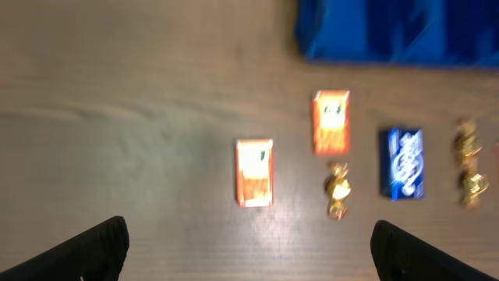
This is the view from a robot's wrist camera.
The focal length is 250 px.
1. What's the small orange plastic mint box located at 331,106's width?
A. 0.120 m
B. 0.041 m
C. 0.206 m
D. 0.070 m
B
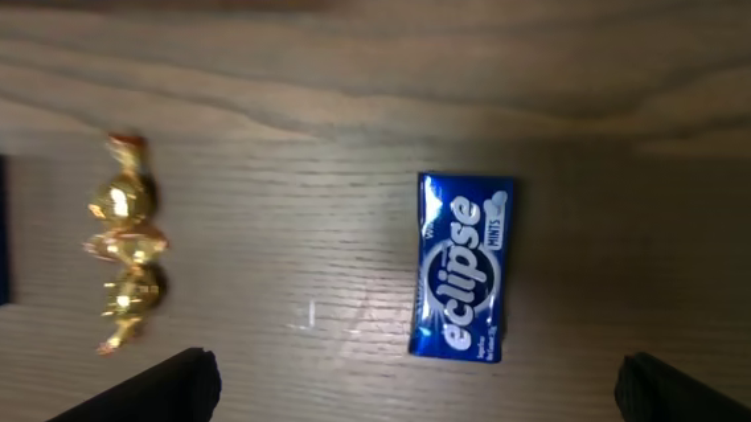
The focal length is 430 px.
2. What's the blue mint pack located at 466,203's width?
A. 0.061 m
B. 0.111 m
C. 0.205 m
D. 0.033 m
D
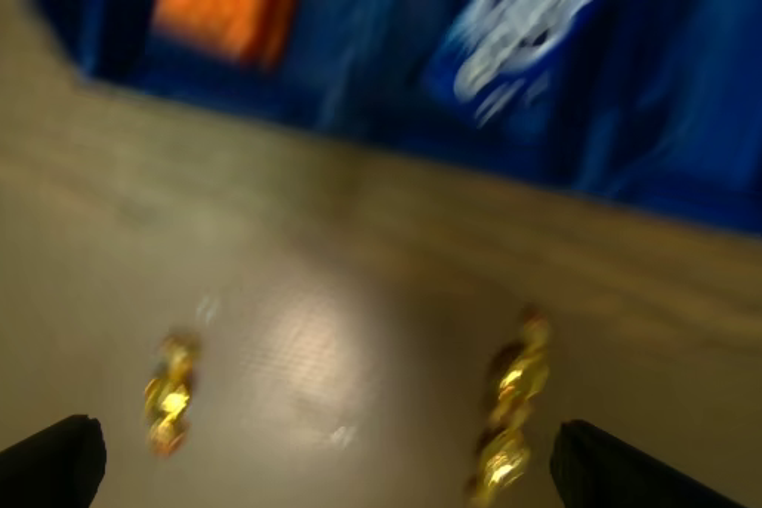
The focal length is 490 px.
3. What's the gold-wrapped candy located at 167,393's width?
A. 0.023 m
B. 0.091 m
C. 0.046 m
A
